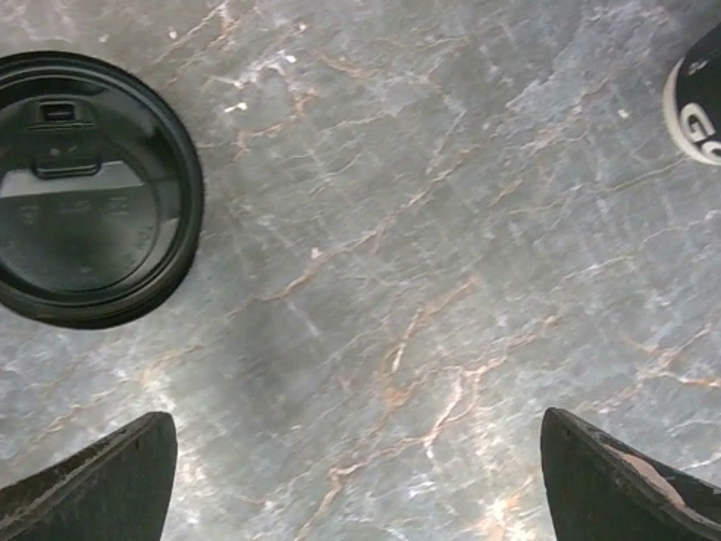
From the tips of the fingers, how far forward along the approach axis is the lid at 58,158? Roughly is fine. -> 5 in
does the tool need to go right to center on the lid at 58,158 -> no
